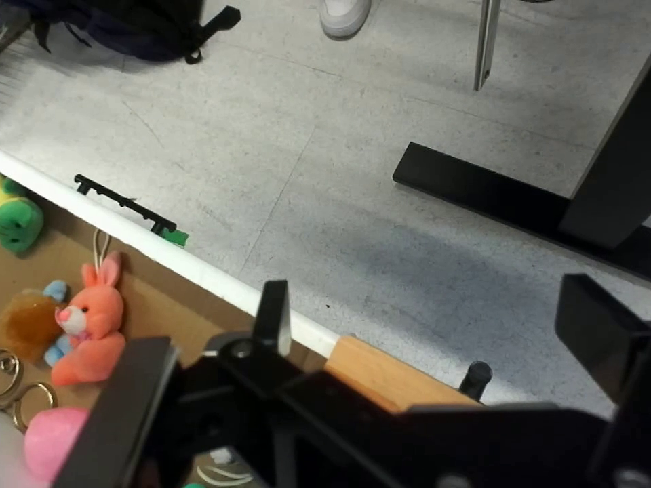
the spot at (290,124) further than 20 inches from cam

Yep

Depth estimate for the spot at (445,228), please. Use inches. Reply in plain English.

In camera coordinates, the spot at (445,228) has a depth of 31.3 inches.

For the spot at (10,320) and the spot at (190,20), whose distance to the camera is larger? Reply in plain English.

As for the spot at (10,320) and the spot at (190,20), the farther away is the spot at (190,20).

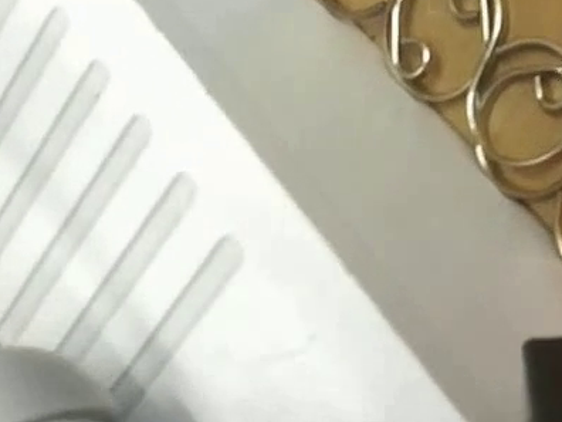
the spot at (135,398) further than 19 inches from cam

Nope

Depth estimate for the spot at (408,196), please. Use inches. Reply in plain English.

In camera coordinates, the spot at (408,196) has a depth of 9.2 inches.

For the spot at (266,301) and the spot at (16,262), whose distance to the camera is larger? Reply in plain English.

As for the spot at (266,301) and the spot at (16,262), the farther away is the spot at (16,262).

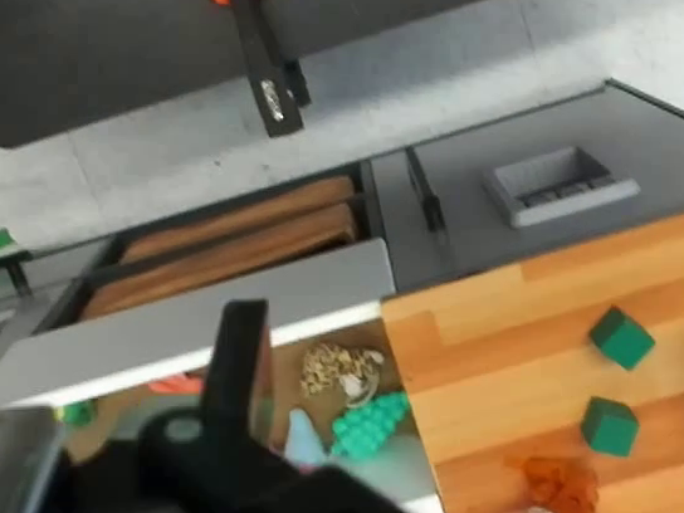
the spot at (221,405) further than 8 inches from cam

Nope

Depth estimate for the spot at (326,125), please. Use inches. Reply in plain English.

In camera coordinates, the spot at (326,125) has a depth of 45.5 inches.

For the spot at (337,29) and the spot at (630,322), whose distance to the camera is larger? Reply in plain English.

As for the spot at (337,29) and the spot at (630,322), the farther away is the spot at (630,322).

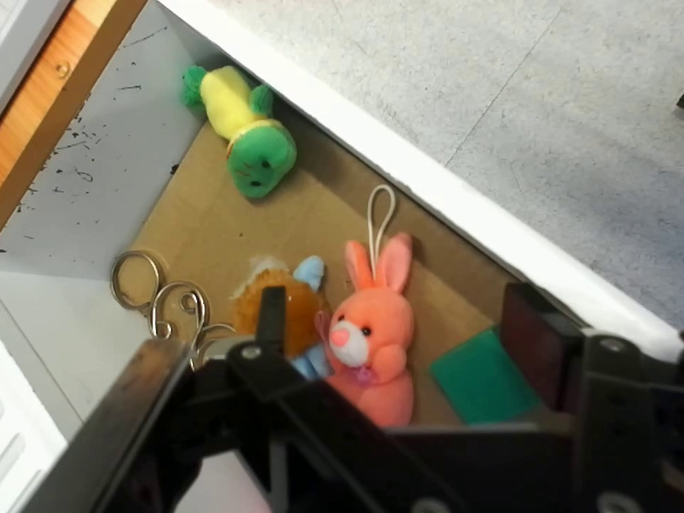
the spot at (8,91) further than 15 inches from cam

Nope

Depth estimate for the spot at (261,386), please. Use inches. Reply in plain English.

In camera coordinates, the spot at (261,386) has a depth of 4.0 inches.

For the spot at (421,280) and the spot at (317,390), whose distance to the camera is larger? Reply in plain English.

As for the spot at (421,280) and the spot at (317,390), the farther away is the spot at (421,280).

